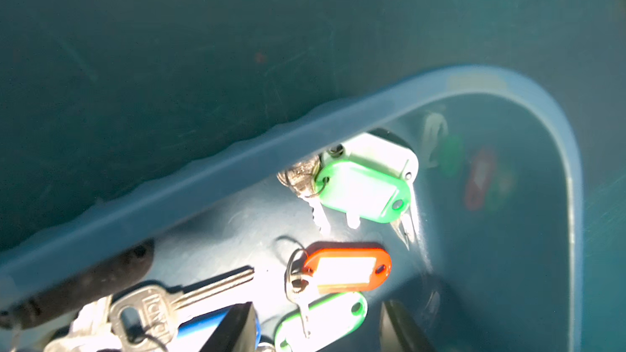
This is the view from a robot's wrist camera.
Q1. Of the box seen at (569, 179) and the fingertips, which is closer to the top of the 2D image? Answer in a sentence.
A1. The box seen at (569, 179) is nearer the top of the 2D image than the fingertips.

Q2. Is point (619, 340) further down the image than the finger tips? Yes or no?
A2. Yes.

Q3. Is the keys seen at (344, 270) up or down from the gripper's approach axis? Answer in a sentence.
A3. To aim directly at the keys seen at (344, 270), the end effector must shift, in its own frame, down.

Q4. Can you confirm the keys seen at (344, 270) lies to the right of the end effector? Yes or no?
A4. yes

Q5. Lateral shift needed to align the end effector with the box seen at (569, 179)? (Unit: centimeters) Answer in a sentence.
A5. Compared with the fingertips, the box seen at (569, 179) sits off to the side by 6.9 cm right.

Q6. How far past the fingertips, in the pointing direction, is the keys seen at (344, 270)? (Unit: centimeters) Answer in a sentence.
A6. The gripper's remaining advance to be level with the keys seen at (344, 270) is 3.4 cm.

